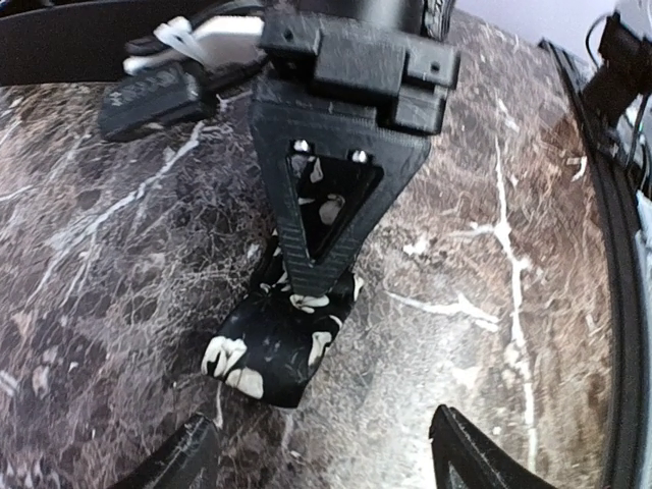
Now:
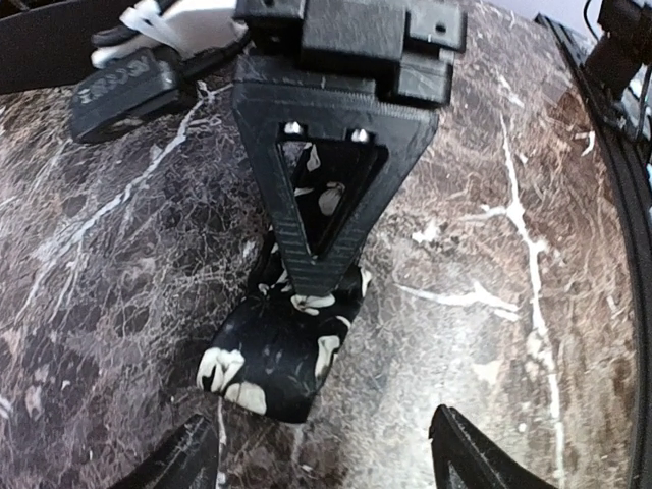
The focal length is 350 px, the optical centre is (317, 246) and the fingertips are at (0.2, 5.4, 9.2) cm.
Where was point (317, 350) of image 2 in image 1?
[312, 342]
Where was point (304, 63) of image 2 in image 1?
[314, 89]
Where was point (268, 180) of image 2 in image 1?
[276, 190]
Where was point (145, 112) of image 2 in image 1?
[169, 119]
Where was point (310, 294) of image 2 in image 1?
[306, 295]
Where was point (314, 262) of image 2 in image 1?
[312, 265]
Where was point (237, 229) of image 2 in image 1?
[243, 232]
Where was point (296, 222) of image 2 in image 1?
[299, 229]
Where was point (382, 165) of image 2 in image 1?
[378, 183]
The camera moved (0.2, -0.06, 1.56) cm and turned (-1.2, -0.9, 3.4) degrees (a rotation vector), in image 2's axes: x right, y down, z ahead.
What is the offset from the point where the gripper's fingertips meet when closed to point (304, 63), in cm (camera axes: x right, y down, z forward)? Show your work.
Same point in image 1: (314, 89)
Lens distortion: too large to triangulate
Depth ≈ 9.4 cm
Right of the camera ≈ -0.4 cm
Down from the camera ≈ -5.4 cm
From the fingertips = (right, down, depth) − fingertips = (-0.4, -5.4, 9.4) − (0.2, 5.4, 9.2) = (-0.6, -10.8, 0.2) cm
Between the fingers? no
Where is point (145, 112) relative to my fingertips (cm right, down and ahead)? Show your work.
Same point in image 1: (169, 119)
Lens distortion: too large to triangulate
Depth ≈ 11.1 cm
Right of the camera ≈ -6.3 cm
Down from the camera ≈ -4.9 cm
From the fingertips = (right, down, depth) − fingertips = (-6.3, -4.9, 11.1) − (0.2, 5.4, 9.2) = (-6.5, -10.3, 1.9) cm
Between the fingers? no
